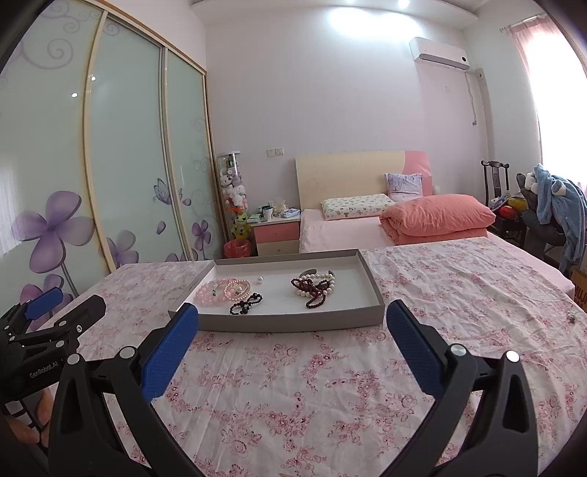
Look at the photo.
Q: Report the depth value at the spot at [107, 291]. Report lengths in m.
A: 0.446
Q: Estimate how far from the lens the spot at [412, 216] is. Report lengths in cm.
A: 113.6
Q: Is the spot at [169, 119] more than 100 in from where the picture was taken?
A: No
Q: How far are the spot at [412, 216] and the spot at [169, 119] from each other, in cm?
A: 187.2
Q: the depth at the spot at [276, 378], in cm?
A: 22.0
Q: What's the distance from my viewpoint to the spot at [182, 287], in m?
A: 0.455
